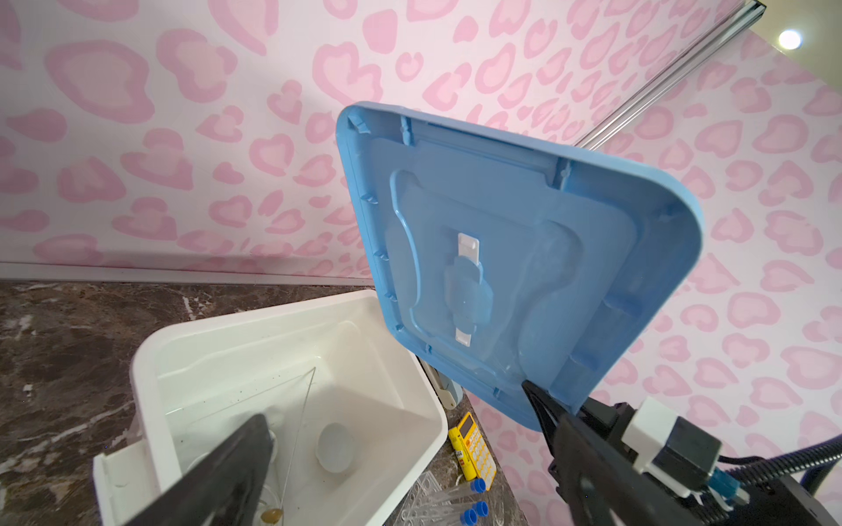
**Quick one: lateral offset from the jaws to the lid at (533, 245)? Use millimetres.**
right 92

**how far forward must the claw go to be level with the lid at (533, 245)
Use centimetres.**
13.5

